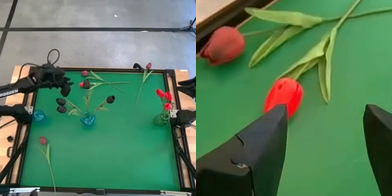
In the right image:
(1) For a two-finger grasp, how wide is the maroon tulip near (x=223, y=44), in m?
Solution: Probably around 0.033 m.
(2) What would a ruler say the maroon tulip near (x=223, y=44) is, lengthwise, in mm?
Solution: Roughly 46 mm at its longest.
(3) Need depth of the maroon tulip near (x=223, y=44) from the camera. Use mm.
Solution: 261 mm or so.
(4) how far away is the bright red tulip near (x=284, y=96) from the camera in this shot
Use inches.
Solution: Approximately 9.6 in.
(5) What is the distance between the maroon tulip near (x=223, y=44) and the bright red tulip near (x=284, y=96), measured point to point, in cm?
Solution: 8.3 cm or so.
